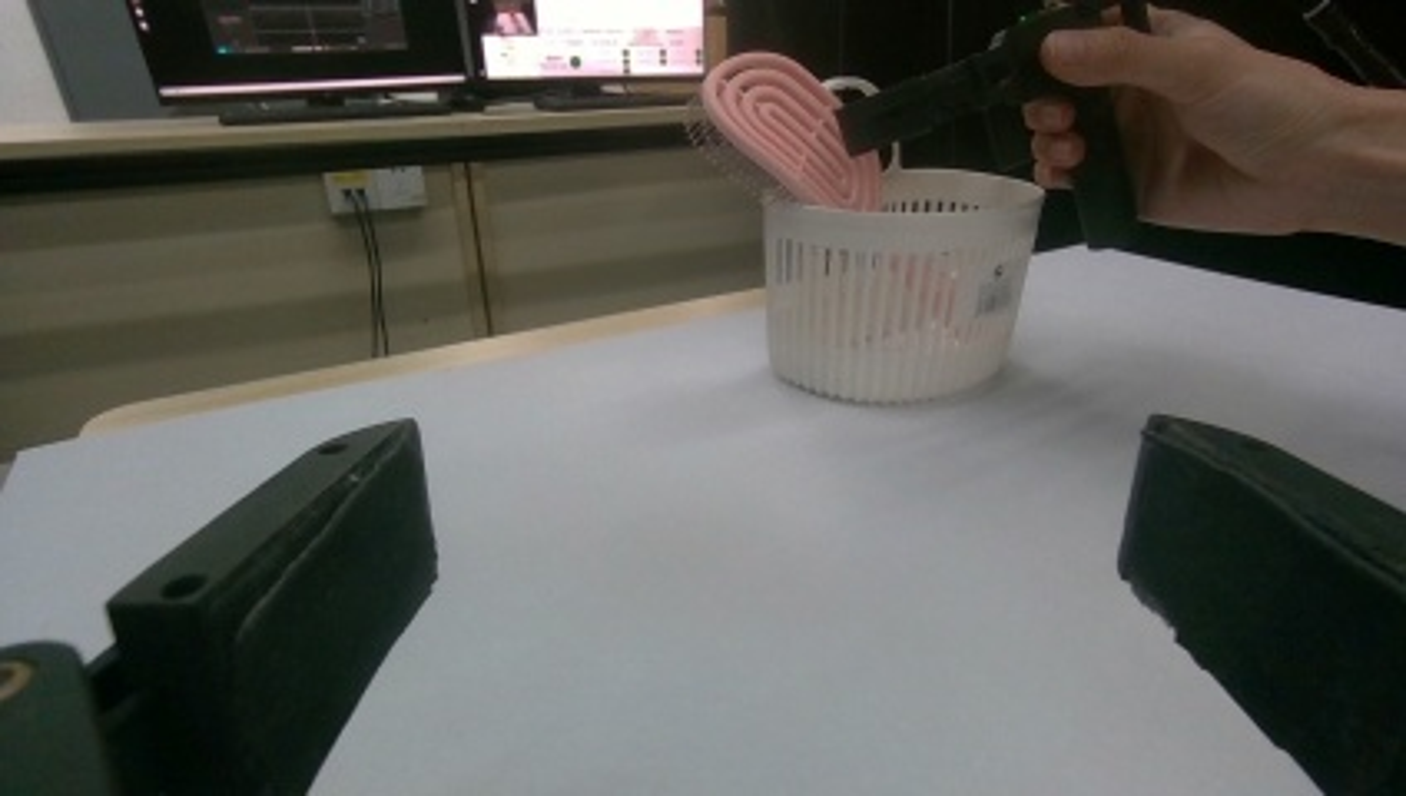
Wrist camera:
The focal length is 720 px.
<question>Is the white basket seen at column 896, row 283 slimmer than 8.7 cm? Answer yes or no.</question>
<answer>no</answer>
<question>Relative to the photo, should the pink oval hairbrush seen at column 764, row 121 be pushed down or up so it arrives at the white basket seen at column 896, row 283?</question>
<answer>down</answer>
